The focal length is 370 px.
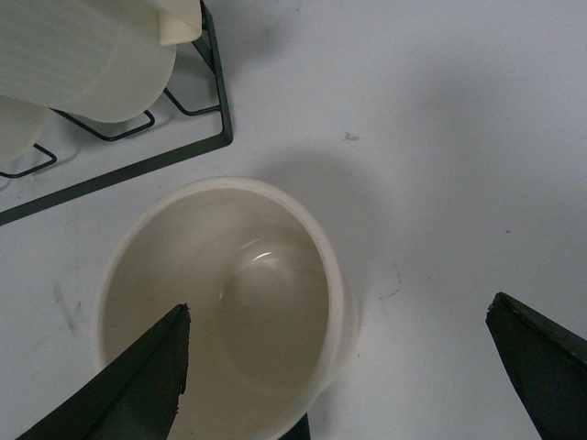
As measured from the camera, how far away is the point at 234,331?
0.207 m

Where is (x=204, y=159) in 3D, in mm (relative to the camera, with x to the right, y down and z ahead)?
(-61, -45, 250)

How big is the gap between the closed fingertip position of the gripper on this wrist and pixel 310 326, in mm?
103

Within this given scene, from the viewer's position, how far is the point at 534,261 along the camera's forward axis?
0.181m

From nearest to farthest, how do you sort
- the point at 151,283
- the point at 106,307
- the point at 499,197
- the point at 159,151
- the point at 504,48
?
the point at 106,307
the point at 151,283
the point at 499,197
the point at 504,48
the point at 159,151

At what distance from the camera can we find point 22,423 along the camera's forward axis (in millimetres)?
227

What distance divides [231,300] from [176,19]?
0.149 metres

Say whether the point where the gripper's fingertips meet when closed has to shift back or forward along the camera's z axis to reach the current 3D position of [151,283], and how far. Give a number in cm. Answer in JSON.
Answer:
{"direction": "forward", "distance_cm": 5.7}

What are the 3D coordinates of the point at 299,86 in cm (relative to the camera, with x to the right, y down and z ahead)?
(0.4, -9.4, 24.7)

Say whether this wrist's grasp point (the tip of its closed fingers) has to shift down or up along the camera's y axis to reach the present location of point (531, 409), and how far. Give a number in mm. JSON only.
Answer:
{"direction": "down", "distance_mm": 21}

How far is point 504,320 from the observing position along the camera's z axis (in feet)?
0.305

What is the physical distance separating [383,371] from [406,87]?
0.550 feet

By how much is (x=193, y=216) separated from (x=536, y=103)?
19.7cm

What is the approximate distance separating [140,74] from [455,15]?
7.78 inches

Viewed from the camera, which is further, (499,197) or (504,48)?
(504,48)

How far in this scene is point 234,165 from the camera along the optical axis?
24.2cm

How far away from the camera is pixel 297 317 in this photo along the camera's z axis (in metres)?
0.201

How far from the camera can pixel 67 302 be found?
24.5cm

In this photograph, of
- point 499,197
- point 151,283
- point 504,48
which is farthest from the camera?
point 504,48

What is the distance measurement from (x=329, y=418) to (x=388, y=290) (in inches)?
2.82

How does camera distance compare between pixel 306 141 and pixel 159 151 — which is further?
pixel 159 151

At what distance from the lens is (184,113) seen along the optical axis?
24.8 cm

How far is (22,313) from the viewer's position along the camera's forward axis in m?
0.253

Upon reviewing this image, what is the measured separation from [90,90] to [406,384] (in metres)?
0.205

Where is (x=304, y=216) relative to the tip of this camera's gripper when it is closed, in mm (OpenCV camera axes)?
(-4, -25, 26)

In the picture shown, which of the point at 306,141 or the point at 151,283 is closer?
the point at 151,283

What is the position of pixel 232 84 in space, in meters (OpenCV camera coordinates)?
(-0.044, -0.101, 0.263)
